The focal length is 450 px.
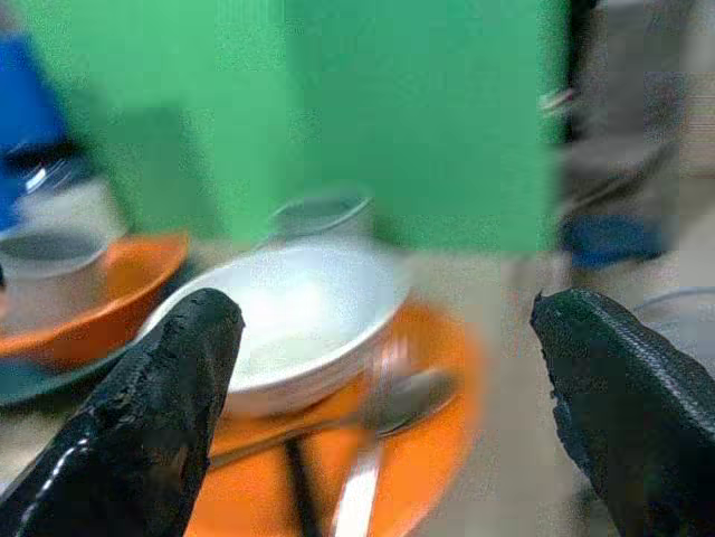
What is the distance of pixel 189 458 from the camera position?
7.2 centimetres

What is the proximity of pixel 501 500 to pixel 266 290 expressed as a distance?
8.12 inches

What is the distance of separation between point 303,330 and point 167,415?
0.854 feet

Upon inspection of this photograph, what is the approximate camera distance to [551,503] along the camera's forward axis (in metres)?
0.210

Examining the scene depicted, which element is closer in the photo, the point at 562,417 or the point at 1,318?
the point at 562,417

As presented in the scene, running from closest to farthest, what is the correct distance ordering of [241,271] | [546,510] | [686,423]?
[686,423] < [546,510] < [241,271]

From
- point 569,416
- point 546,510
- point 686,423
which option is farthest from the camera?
point 546,510

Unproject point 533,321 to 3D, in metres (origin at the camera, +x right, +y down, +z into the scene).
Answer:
(0.041, 0.014, 0.107)

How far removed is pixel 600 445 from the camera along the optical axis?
0.078 metres

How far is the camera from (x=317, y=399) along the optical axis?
0.866 feet

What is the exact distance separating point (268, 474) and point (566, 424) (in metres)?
0.190

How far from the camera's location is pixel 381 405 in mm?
251

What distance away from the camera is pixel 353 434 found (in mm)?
248

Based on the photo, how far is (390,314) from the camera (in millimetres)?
271

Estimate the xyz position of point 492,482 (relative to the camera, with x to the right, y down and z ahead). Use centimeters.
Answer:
(6.3, 10.6, 21.7)

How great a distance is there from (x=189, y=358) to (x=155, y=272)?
377 mm

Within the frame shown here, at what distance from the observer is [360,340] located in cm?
24.7

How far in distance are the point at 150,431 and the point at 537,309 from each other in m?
0.081

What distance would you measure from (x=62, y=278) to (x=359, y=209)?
238 mm

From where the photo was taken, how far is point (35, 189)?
588 millimetres

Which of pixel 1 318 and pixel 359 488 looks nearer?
pixel 359 488

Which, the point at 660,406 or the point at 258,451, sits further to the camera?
the point at 258,451

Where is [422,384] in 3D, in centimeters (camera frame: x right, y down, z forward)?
(3.6, 6.9, 25.8)
